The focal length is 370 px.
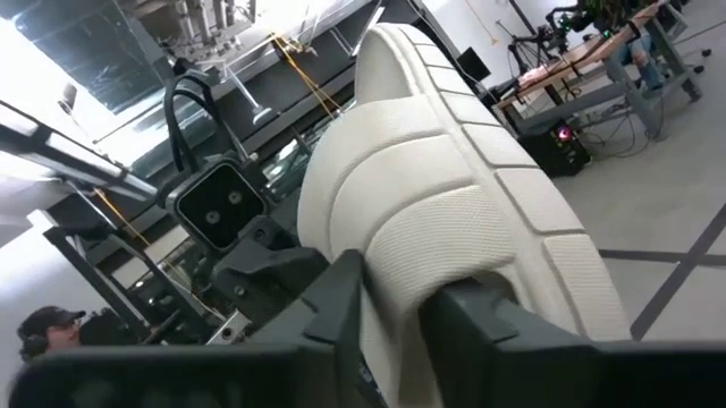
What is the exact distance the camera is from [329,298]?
7.4 centimetres

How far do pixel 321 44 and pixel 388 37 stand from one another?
515.3cm

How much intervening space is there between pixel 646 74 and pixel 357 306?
12.638ft

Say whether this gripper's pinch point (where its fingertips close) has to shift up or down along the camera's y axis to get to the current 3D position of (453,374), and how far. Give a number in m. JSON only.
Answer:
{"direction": "down", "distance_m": 0.018}

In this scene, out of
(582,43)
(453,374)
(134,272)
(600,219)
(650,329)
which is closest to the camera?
(453,374)

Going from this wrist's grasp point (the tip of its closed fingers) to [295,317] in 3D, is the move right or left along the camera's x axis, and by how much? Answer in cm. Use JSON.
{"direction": "left", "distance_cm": 2.2}

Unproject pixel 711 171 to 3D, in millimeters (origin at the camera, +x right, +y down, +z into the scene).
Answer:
(2105, -174, 2190)

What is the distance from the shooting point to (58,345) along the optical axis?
6.493 ft

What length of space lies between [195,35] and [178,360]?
3.61 meters

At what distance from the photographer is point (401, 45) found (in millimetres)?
165

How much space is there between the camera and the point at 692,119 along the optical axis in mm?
2800

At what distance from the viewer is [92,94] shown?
215.7cm

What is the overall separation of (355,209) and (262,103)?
493.6 centimetres

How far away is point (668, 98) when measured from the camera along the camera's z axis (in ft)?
10.82

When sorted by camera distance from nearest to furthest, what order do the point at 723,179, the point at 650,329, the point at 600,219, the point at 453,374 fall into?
the point at 453,374, the point at 650,329, the point at 723,179, the point at 600,219

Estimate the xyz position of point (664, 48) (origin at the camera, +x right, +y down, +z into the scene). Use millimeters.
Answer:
(2478, -1247, 2980)

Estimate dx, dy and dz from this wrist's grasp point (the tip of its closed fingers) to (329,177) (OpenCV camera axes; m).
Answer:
(-0.020, -0.026, 0.008)

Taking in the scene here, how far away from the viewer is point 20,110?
1585 mm

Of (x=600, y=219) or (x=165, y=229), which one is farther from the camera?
(x=165, y=229)

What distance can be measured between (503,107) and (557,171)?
86.3cm

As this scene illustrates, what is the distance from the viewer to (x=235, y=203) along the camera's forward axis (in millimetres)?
240

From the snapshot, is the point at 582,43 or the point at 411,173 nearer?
the point at 411,173

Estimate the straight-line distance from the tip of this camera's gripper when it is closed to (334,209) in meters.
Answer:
0.03

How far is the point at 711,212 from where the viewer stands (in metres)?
1.92

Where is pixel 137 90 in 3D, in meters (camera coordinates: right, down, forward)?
(-1.484, -0.737, 2.433)

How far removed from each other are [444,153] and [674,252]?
7.834 feet

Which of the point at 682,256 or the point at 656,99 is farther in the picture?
the point at 656,99
